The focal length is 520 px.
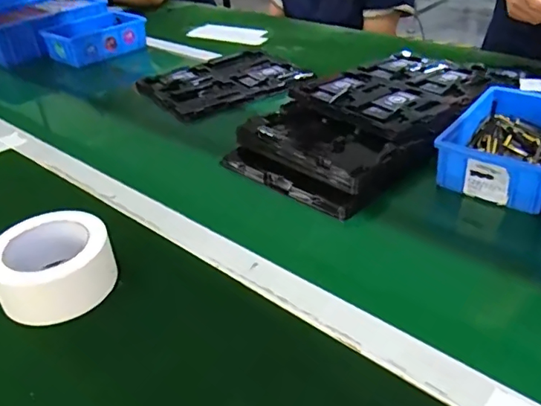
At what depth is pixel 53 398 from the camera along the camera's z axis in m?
0.412

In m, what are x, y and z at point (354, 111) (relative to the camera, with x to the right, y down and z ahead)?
(0.123, -0.134, 0.763)

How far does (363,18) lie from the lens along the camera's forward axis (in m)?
1.372

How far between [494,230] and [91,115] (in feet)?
4.178

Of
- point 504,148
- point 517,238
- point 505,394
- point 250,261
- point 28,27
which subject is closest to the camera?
point 505,394

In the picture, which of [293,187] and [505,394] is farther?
[293,187]

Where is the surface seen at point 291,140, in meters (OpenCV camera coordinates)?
(0.029, -0.086, 0.714)

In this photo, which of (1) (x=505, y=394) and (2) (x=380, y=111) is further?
(2) (x=380, y=111)

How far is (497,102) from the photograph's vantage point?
29.18 inches

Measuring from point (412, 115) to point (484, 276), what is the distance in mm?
284

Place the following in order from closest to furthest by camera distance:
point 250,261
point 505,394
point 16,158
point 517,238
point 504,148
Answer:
point 505,394
point 250,261
point 517,238
point 504,148
point 16,158

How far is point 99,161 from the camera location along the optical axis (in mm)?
1746

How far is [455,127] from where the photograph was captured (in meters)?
0.669

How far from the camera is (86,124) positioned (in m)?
1.591

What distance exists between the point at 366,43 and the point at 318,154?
582mm

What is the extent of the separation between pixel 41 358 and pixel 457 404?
34.8 cm

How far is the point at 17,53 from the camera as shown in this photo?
4.097 feet

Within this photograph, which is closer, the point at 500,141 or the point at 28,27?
the point at 500,141

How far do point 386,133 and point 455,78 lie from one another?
212mm

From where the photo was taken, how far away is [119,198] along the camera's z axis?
648mm

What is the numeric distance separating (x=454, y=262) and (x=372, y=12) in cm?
79.8

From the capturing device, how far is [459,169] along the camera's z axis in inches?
24.43

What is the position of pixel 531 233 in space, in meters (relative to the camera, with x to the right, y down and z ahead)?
(0.297, 0.034, 0.594)
